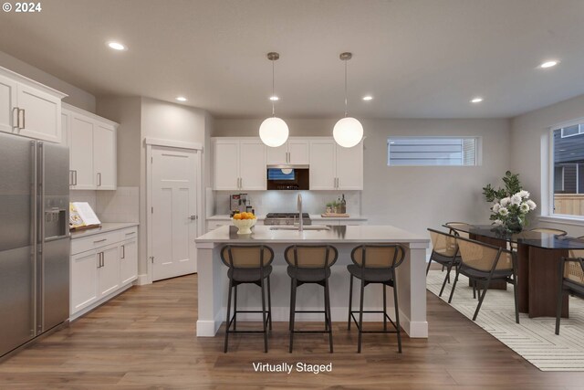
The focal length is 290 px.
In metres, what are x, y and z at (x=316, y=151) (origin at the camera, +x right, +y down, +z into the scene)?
(0.45, -0.82, 5.45)

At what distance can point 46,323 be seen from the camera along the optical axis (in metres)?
2.75

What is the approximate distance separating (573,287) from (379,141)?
148 inches

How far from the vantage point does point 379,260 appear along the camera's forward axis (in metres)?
2.53

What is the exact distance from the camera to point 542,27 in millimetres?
2588

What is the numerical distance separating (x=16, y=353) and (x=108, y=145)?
8.90 feet

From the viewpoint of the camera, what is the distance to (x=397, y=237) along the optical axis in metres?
2.78

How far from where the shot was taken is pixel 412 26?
2.58 metres

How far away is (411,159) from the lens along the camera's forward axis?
5941 millimetres

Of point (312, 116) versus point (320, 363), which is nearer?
point (320, 363)

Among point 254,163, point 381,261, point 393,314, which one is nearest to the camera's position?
point 381,261

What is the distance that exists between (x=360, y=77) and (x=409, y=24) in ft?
3.87

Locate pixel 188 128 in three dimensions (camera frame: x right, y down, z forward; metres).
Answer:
(-1.78, -1.14, 4.99)

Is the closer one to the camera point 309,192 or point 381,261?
point 381,261

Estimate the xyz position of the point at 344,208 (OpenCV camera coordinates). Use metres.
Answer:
(0.99, 0.26, 5.50)

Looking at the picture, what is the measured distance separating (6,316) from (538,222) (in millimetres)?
7416

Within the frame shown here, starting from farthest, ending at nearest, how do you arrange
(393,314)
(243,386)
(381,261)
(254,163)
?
(254,163) → (393,314) → (381,261) → (243,386)

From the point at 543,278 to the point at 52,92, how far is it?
550cm

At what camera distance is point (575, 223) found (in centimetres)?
454

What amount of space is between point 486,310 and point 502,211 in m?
1.38

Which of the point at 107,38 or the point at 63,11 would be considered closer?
the point at 63,11

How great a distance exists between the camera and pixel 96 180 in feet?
13.1

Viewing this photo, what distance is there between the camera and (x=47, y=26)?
2584 mm
